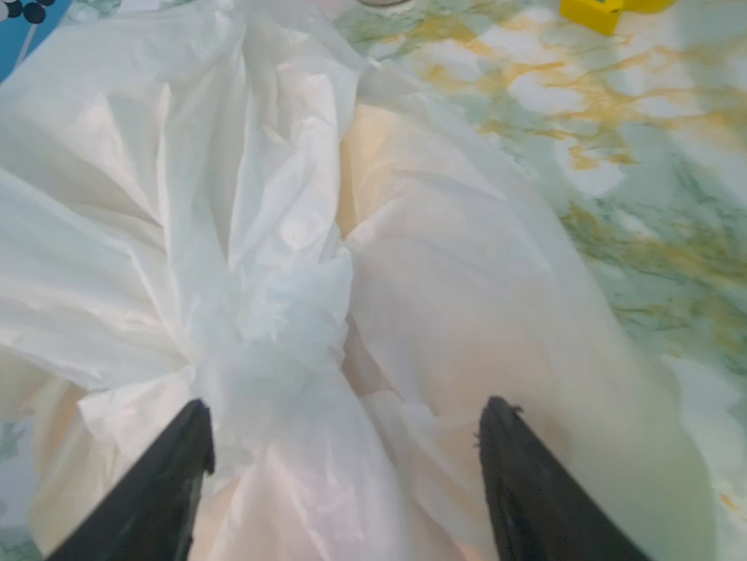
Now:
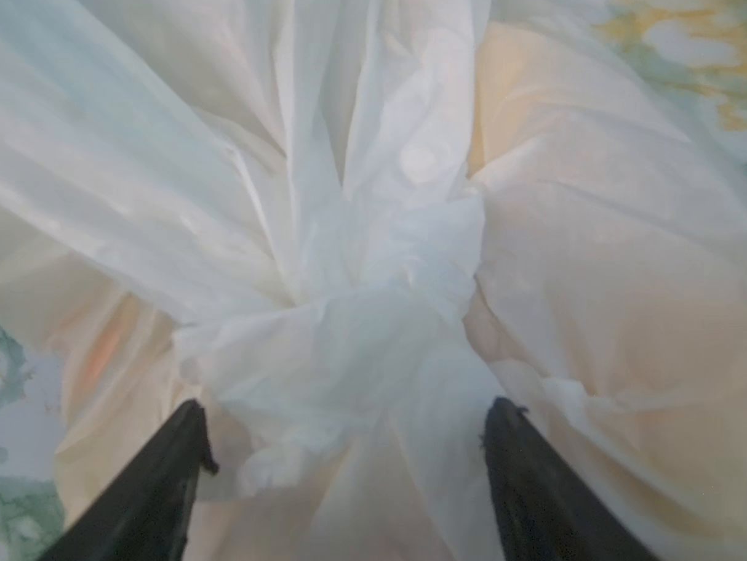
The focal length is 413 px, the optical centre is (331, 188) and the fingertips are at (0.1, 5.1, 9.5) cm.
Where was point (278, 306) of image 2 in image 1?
[171, 367]
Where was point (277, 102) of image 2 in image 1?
[158, 204]
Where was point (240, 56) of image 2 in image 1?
[125, 173]
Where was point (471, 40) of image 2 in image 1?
[335, 126]
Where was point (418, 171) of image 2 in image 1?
[294, 239]
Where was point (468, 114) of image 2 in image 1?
[334, 192]
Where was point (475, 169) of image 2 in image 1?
[348, 229]
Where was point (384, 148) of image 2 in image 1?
[264, 223]
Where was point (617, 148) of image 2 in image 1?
[450, 208]
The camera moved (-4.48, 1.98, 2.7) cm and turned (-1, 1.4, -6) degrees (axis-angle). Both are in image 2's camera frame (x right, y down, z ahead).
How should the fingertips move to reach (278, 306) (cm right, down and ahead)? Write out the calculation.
Same point in image 1: (171, 367)
Lens distortion: small
Without the rotation = (171, 367) rotated by (1, -1.4, 6) degrees = (143, 342)
Parallax in x = 143 − 278 = -135 px
Pixels from centre = 143 − 331 = -188 px
Depth = (focal length × move right − pixels from centre × move ahead) / parallax = (413 × (-4.48) − (-188) × 2.7) / (-135) = (-1850.24 − (-507.6)) / (-135) = -1342.64 / (-135) = 9.9 cm
Right of the camera = (x − centre x) × depth / focal length = (278 − 331) × 9.9 / 413 = -1.3 cm
Down from the camera = (y − centre y) × depth / focal length = (306 − 188) × 9.9 / 413 = 2.8 cm
From the fingertips = (right, down, depth) − fingertips = (-1.3, 2.8, 9.9) − (0.1, 5.1, 9.5) = (-1.4, -2.3, 0.4) cm
Would closing now pinch that exact spot? no
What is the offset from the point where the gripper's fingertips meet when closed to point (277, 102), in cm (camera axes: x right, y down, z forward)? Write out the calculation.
Same point in image 1: (158, 204)
Lens distortion: small
Without the rotation = (158, 204) rotated by (1, -1.4, 6) degrees = (146, 178)
Parallax in x = 146 − 277 = -131 px
Pixels from centre = 146 − 331 = -185 px
Depth = (focal length × move right − pixels from centre × move ahead) / parallax = (413 × (-4.48) − (-185) × 2.7) / (-131) = (-1850.24 − (-499.5)) / (-131) = -1350.74 / (-131) = 10.3 cm
Right of the camera ≈ -1.3 cm
Down from the camera ≈ -2.0 cm
From the fingertips = (right, down, depth) − fingertips = (-1.3, -2.0, 10.3) − (0.1, 5.1, 9.5) = (-1.4, -7.1, 0.8) cm
Would closing now pinch that exact spot? no
